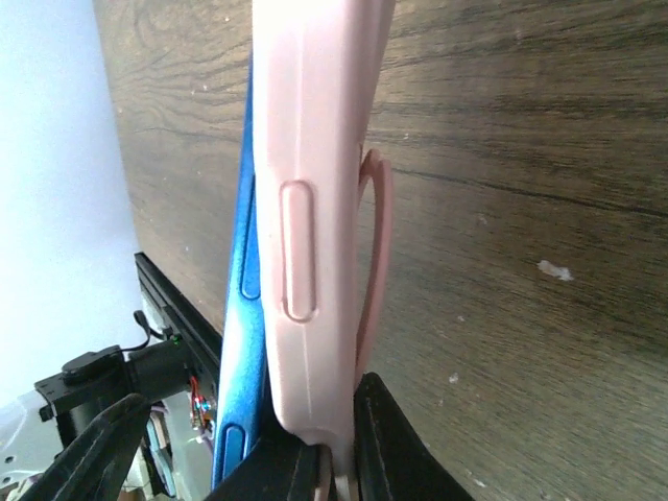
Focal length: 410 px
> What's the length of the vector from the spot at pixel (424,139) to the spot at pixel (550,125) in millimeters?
43
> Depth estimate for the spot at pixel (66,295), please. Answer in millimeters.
668
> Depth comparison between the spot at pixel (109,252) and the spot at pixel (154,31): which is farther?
spot at pixel (109,252)
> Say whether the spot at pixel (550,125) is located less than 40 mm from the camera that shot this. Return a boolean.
false
